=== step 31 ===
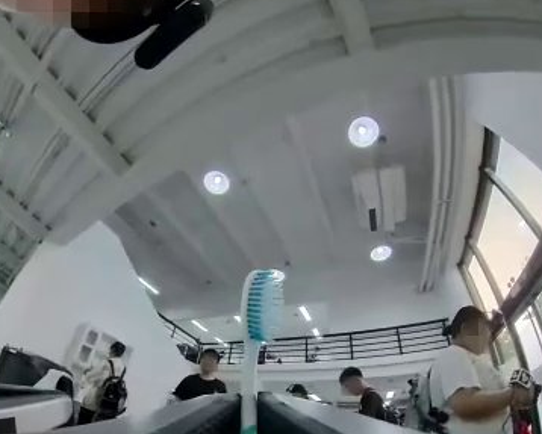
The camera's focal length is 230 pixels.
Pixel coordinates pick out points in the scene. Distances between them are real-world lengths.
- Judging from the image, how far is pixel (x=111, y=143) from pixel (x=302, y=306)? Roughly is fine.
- Around 647 centimetres
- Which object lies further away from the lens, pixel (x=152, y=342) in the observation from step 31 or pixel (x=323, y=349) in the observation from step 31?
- Pixel (x=323, y=349) in the observation from step 31
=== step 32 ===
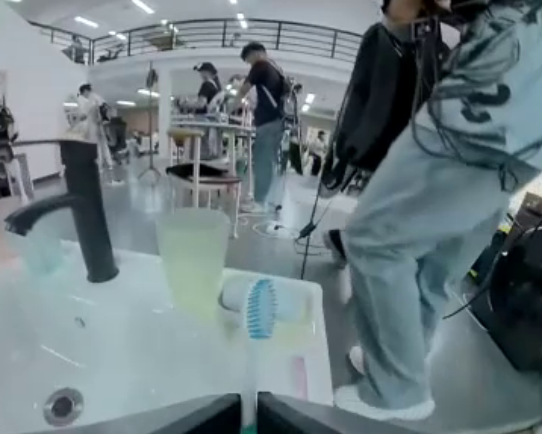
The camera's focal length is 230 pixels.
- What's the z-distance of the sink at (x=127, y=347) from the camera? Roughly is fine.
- Around 20 centimetres
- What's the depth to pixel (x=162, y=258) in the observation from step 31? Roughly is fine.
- Around 752 centimetres
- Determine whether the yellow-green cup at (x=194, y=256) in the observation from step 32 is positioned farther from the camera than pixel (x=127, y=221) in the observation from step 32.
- No
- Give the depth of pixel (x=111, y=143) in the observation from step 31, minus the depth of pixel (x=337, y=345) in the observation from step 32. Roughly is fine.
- 86 centimetres
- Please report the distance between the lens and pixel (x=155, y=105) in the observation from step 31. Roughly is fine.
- Around 153 centimetres
